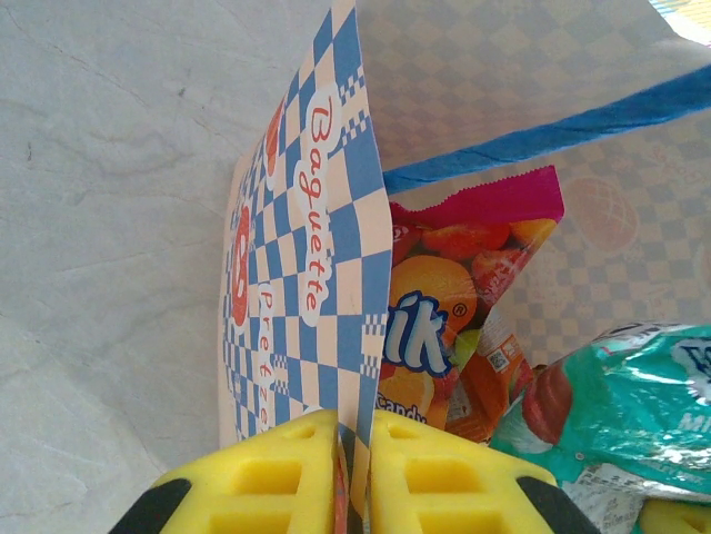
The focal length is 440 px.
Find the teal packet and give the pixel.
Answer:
(633, 389)

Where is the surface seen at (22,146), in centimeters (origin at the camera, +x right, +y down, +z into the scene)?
(-22.0, -8.2, 29.1)

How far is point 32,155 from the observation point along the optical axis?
0.293 metres

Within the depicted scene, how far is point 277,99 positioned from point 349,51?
0.297 metres

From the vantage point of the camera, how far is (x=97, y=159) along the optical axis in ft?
1.014

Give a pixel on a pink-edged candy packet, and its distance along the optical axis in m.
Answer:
(456, 289), 0.192 m

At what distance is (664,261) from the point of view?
252 millimetres

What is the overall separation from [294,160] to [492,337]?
21.9 centimetres

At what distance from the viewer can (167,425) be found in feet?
1.010

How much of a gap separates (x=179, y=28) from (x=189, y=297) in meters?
0.214

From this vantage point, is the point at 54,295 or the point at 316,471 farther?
the point at 54,295

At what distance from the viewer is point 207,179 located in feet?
1.113

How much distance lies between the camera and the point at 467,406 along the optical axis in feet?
0.967

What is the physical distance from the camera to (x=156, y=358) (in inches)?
12.21

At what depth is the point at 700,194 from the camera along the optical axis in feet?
0.722

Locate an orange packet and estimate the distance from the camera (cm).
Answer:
(500, 384), 29.3 cm

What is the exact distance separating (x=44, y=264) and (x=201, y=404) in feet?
0.469

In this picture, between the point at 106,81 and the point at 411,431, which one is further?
the point at 106,81

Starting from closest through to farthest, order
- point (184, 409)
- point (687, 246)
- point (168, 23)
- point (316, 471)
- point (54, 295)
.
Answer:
point (316, 471)
point (687, 246)
point (54, 295)
point (184, 409)
point (168, 23)

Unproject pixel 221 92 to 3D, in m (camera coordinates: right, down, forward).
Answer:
(-0.103, -0.142, 0.352)
